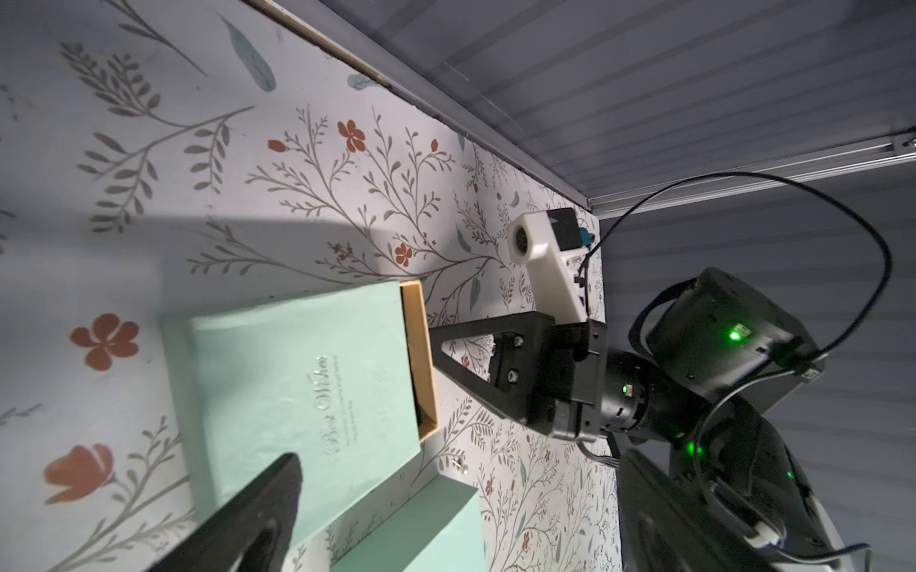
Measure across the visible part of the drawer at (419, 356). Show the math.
Actual size ≈ 8.6 cm
Endpoints: (410, 280), (430, 435)
Size in pixels = √((430 − 410)² + (435 − 280)²) = 156 px
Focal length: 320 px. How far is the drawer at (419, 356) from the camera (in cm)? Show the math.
Distance from the camera = focal length × actual size / size in pixels = 320 × 8.6 / 156 = 17.6 cm
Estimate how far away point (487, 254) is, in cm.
31.7
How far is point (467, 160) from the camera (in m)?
0.30
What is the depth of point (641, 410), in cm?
21.6
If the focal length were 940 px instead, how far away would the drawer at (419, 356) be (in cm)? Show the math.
Distance from the camera = focal length × actual size / size in pixels = 940 × 8.6 / 156 = 51.8 cm
